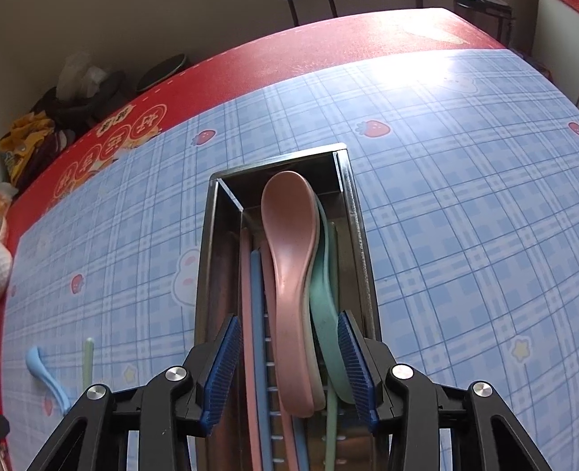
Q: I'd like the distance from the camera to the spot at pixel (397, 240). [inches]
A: 6.8 in
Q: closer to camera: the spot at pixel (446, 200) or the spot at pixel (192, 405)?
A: the spot at pixel (192, 405)
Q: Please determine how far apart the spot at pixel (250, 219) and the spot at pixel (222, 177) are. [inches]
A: 1.5 in
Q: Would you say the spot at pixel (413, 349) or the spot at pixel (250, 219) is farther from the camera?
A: the spot at pixel (250, 219)
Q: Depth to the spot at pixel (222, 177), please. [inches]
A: 7.3 in
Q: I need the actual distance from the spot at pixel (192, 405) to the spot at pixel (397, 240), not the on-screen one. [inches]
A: 6.1 in
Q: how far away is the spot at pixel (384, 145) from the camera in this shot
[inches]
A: 8.4 in
